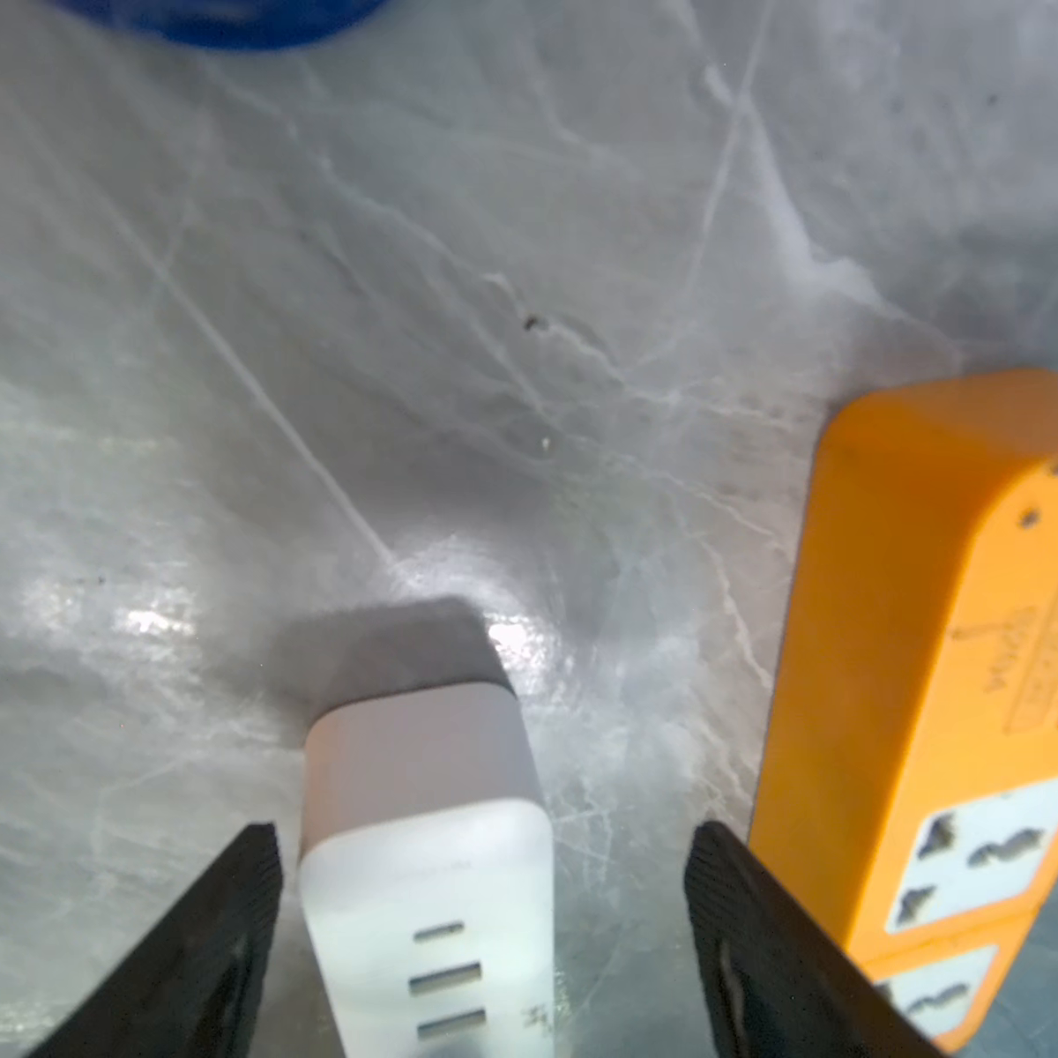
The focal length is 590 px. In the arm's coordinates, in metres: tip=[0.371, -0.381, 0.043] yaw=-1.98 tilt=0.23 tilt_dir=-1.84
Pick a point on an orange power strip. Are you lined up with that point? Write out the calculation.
Orange power strip: pixel (989, 643)
Going straight down, the gripper lands at: (488, 855)
Offset right in the image ≈ 0.074 m
Offset up in the image ≈ 0.032 m
Image right, in the arm's axes = (cos(yaw), sin(yaw)) = (cos(-1.98), sin(-1.98)) = (-0.398, -0.917)
Image up, in the arm's axes = (-sin(yaw), cos(yaw)) = (0.917, -0.398)
Move = offset right × image right + offset up × image up = 0.074 × (-0.398, -0.917) + 0.032 × (0.917, -0.398) = (0.000, -0.081) m
Goal = tip + move = (0.371, -0.381) + (0.000, -0.081) = (0.371, -0.462) m
Length of the move = √(0.000² + (-0.081)²) = 0.081 m
Lined up (within 0.02 m)? 0.081 ≥ 0.02, so no
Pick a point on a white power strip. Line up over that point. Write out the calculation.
White power strip: pixel (431, 825)
Going straight down, the gripper lands at: (488, 855)
Offset right in the image ≈ -0.009 m
Offset up in the image ≈ 0.010 m
Image right, in the arm's axes = (cos(yaw), sin(yaw)) = (cos(-1.98), sin(-1.98)) = (-0.398, -0.917)
Image up, in the arm's axes = (-sin(yaw), cos(yaw)) = (0.917, -0.398)
Move = offset right × image right + offset up × image up = -0.009 × (-0.398, -0.917) + 0.010 × (0.917, -0.398) = (0.013, 0.004) m
Goal = tip + move = (0.371, -0.381) + (0.013, 0.004) = (0.384, -0.377) m
Length of the move = √(0.013² + 0.004²) = 0.014 m
Lined up already (within 0.02 m)? 0.014 < 0.02, so yes
